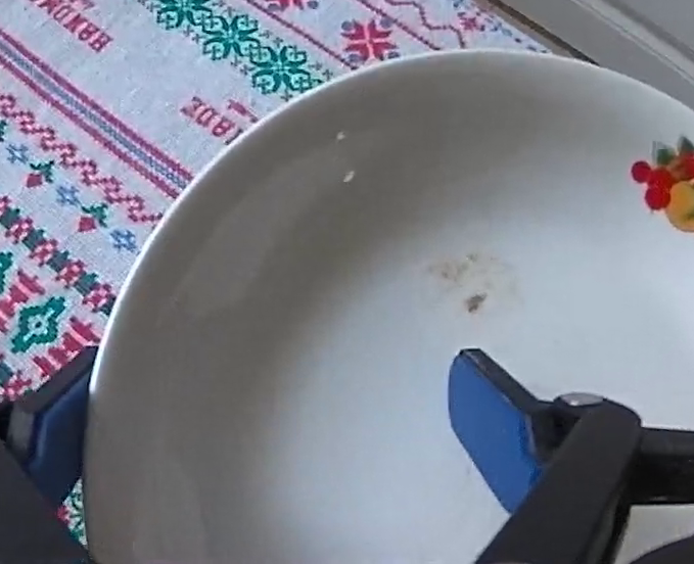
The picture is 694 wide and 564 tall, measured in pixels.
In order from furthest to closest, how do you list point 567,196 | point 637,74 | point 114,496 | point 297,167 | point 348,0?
point 637,74
point 348,0
point 567,196
point 297,167
point 114,496

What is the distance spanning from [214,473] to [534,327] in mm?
77

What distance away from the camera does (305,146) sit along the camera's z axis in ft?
0.497

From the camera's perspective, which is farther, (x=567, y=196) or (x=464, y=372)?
(x=567, y=196)

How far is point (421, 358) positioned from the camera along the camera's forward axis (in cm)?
16.1

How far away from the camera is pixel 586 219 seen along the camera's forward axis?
175 millimetres

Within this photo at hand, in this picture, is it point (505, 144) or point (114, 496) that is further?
point (505, 144)

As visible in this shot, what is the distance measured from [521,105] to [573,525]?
0.112 metres

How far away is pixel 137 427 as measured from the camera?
13.2cm

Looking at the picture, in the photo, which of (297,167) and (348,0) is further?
(348,0)

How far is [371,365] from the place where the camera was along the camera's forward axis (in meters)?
0.158

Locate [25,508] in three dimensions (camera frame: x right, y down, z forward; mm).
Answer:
(-34, 25, 74)

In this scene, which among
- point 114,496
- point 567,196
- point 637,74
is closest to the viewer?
point 114,496

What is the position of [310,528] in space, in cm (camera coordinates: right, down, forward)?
(-0.7, 4.8, 14.3)

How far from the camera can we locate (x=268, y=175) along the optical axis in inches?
5.86

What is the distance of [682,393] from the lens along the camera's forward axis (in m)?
0.171

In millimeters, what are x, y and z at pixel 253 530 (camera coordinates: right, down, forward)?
(-17, 48, 139)

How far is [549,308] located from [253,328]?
0.067 meters

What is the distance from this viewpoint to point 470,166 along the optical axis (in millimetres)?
168

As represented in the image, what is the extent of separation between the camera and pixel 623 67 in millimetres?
775

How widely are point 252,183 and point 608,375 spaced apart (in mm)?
92

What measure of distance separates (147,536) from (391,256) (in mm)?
78

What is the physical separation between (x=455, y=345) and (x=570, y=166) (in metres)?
0.050
